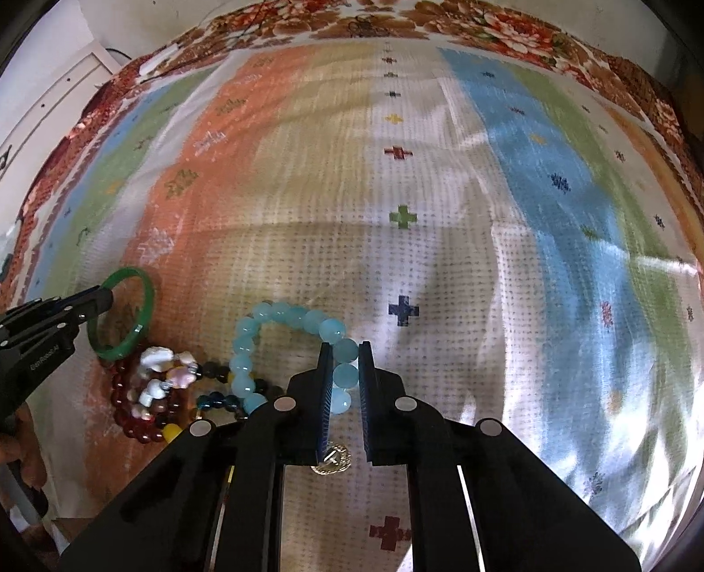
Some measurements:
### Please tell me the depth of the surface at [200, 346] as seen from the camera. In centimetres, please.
14.0 cm.

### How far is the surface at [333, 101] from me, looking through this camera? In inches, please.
8.9 in.

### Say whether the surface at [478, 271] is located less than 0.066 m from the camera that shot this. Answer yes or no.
No.

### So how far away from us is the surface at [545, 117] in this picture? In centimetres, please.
21.2 cm.

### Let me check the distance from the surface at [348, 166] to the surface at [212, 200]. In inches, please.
4.2 in.

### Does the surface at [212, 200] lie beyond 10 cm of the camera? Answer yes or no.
Yes.

